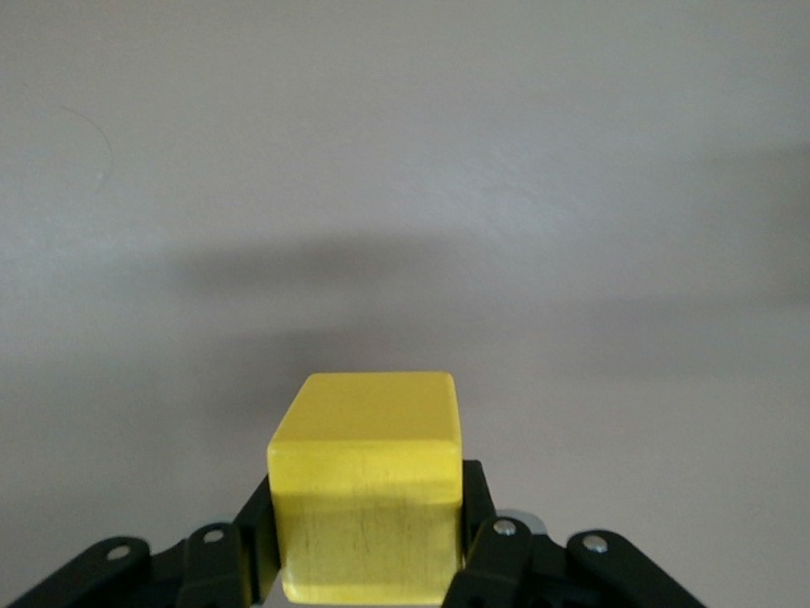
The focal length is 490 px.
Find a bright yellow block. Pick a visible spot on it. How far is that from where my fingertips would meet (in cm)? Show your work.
Where the fingertips would meet: at (375, 484), depth ≈ 16.4 cm
Bright yellow block: at (363, 450), depth ≈ 11.8 cm
Ahead = object depth − fingertip depth = 11.8 − 16.4 = -4.6 cm
Right of the fingertips ≈ 0.0 cm
Down from the fingertips ≈ -2.5 cm
Straight-line distance = √(ahead² + right² + down²) = √((-4.6)² + 0.0² + (-2.5)²) = 5.2 cm
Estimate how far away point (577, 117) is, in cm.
30.3
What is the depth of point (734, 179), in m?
0.307
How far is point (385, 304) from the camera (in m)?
0.323
